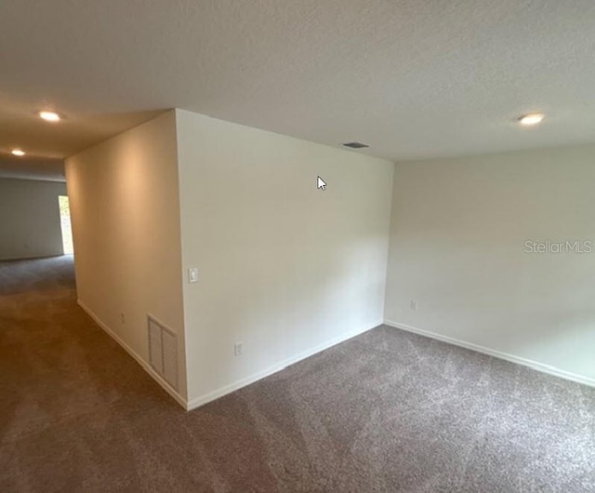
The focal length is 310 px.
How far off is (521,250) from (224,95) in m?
3.36

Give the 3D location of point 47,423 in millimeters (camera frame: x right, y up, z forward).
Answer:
(-1860, -1319, 2289)

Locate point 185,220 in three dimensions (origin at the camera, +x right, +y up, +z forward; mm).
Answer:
(-838, 191, 2299)

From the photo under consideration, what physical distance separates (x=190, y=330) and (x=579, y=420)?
10.6ft

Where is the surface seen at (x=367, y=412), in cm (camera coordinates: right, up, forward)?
(57, -136, 251)

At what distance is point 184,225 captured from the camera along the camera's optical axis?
230cm

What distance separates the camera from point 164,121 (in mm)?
2303

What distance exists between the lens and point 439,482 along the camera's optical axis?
1.88 metres

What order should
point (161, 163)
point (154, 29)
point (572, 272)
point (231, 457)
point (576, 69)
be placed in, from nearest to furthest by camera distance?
point (154, 29) → point (576, 69) → point (231, 457) → point (161, 163) → point (572, 272)

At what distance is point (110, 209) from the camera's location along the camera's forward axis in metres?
3.38

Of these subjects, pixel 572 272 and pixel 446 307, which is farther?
pixel 446 307

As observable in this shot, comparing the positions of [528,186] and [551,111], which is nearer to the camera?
[551,111]

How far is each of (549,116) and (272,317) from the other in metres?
2.72

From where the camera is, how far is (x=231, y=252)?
2.62 metres

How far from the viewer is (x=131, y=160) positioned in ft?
9.27

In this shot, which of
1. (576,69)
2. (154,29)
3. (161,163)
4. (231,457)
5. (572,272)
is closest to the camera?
(154,29)

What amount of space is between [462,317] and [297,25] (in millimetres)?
3748

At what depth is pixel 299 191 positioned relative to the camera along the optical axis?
3.10 meters

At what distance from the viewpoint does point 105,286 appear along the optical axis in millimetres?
3805

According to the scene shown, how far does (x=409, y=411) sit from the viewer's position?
2.54 metres

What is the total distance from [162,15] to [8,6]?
20.0 inches

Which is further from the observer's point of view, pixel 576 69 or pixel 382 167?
pixel 382 167

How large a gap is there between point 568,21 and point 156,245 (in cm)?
273
